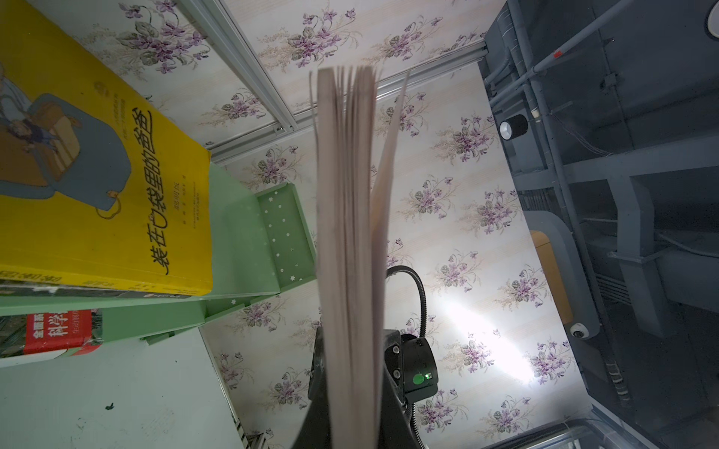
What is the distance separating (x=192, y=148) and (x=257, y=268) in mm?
219

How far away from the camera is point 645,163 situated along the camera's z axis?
1.59 m

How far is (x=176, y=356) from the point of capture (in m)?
0.54

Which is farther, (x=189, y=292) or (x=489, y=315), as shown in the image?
(x=489, y=315)

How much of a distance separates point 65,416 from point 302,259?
370 millimetres

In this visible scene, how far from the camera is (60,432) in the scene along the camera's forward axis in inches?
12.94

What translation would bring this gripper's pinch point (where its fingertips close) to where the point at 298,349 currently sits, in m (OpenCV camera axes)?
(-0.165, 0.299, 0.638)

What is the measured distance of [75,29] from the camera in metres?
0.29

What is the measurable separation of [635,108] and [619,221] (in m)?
0.92

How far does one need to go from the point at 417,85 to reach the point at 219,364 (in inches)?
36.65

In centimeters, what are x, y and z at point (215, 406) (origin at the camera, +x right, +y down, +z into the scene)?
(-32.9, 41.0, 59.4)

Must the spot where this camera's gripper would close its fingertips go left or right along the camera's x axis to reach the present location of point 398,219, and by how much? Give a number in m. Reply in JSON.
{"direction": "right", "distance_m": 0.124}

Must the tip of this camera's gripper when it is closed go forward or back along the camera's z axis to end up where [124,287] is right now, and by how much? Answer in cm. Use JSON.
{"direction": "forward", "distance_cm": 6.2}

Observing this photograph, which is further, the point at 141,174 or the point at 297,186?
the point at 297,186

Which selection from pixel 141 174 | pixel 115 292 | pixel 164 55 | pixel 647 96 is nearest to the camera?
pixel 115 292

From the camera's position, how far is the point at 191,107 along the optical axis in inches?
19.39

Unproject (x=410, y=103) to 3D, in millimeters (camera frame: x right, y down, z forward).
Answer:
(156, -309, 705)

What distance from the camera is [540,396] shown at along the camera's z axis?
74.8 cm

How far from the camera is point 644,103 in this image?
1.95m

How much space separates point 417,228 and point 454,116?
31.6cm

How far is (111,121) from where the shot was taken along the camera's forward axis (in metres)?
0.17

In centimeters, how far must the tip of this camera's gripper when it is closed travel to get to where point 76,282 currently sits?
15.4

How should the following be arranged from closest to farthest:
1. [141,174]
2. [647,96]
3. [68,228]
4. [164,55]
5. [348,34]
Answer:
[68,228] < [141,174] < [164,55] < [348,34] < [647,96]

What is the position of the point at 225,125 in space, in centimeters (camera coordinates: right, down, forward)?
(-30.3, -21.1, 59.1)

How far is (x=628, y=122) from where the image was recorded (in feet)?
6.82

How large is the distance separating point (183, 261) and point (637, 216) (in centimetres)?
257.2

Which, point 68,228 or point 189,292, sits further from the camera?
point 189,292
